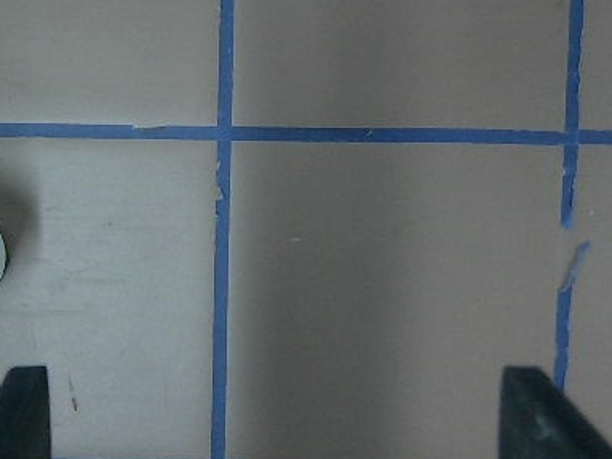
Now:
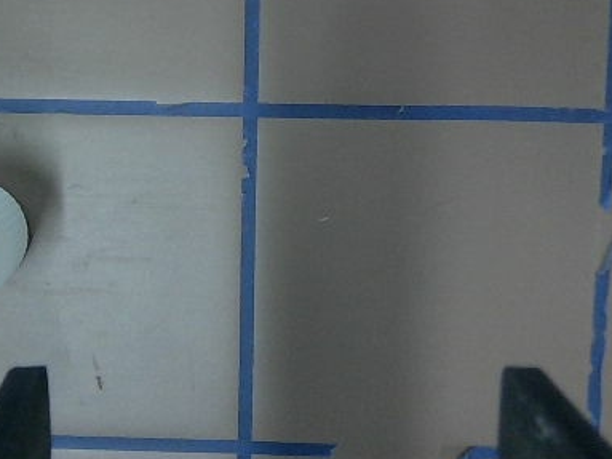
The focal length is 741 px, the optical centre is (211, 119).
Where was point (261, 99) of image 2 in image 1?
[234, 123]
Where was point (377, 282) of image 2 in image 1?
[349, 301]
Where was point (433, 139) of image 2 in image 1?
[401, 162]
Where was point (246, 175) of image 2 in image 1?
[220, 196]
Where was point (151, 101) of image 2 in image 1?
[127, 125]
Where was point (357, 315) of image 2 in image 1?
[329, 335]
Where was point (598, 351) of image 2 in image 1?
[563, 368]
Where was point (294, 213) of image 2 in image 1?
[267, 234]
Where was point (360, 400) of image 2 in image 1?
[332, 419]
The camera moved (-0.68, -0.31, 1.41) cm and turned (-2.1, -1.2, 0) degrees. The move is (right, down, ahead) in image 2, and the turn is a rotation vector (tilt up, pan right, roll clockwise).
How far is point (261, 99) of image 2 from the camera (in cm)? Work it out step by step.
In image 1: (234, 123)
Lens distortion: small
Corrected for the turn = (234, 123) rotated by (2.1, 1.2, 0) degrees = (250, 96)
Shift in x = 250 - 261 = -11 px
Pixels from centre = 250 - 211 = 39 px
Depth = (focal length * move right - pixels from centre * move ahead) / shift = (741 * (-0.68) - 39 * 1.41) / (-11) = (-503.88 - 54.99) / (-11) = -558.87 / (-11) = 50.8 cm
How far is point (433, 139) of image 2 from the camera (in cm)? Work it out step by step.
In image 1: (401, 162)
Lens distortion: small
Corrected for the turn = (401, 162) rotated by (2.1, 1.2, 0) degrees = (417, 135)
Shift in x = 417 - 433 = -16 px
Pixels from centre = 417 - 211 = 206 px
Depth = (focal length * move right - pixels from centre * move ahead) / shift = (741 * (-0.68) - 206 * 1.41) / (-16) = (-503.88 - 290.46) / (-16) = -794.34 / (-16) = 49.6 cm
